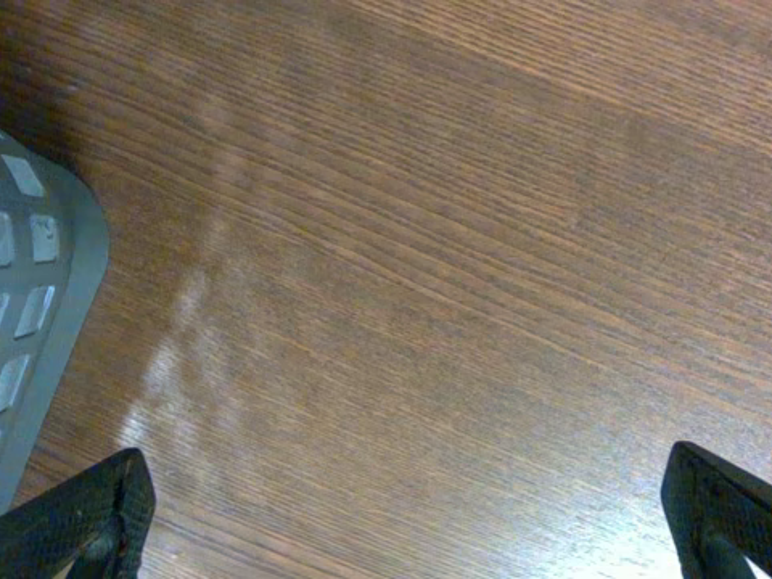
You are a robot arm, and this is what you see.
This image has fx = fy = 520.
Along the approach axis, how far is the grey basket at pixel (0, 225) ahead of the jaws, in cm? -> 9.8
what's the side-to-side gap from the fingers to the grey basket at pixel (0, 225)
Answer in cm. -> 14.0 left
